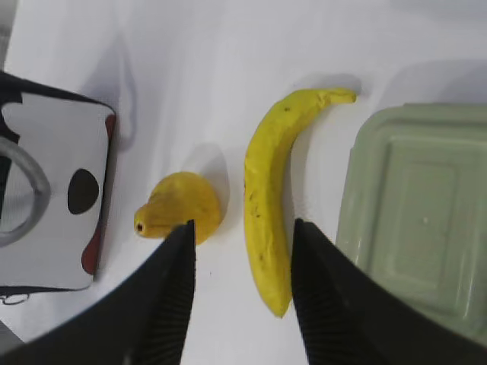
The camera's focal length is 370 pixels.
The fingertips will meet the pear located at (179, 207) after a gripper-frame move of 53 mm to the left, 102 mm down and 200 mm forward.
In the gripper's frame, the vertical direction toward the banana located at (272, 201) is down.
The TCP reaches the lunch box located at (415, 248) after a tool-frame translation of 105 mm to the right, 63 mm down and 82 mm forward.
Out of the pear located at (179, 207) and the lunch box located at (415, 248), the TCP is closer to the lunch box.
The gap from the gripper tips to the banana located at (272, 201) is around 202 mm.
